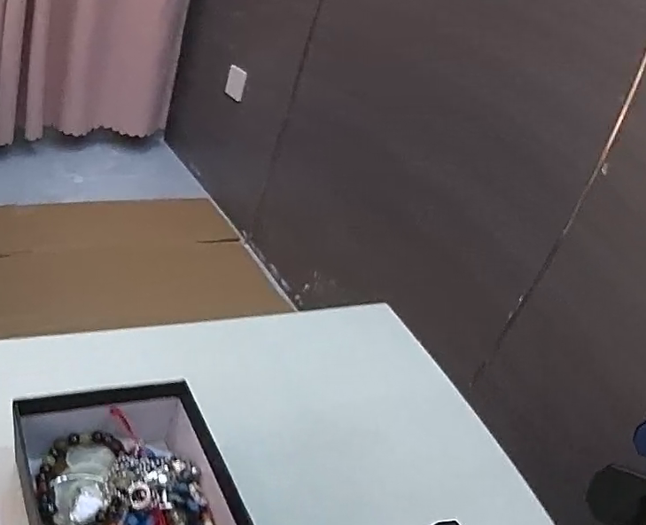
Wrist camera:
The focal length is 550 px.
depth from camera for pixel column 268, row 108
I need it in m. Reply in plain English. -> The estimated depth of pixel column 268, row 108 from the camera is 1.36 m.
What's the length of the vector from pixel column 629, row 479 to pixel column 268, row 108 (m)? Reply in plain English. -> Measured in 3D, the distance from pixel column 629, row 479 to pixel column 268, row 108 is 1.32 m.
Estimate depth: pixel column 81, row 49. I need it in m. Reply in plain English. -> The depth at pixel column 81, row 49 is 1.47 m.
What is the distance between pixel column 13, row 61 and pixel column 73, row 98, measured point to point (m)? Reply in plain English. -> The straight-line distance between pixel column 13, row 61 and pixel column 73, row 98 is 0.25 m.
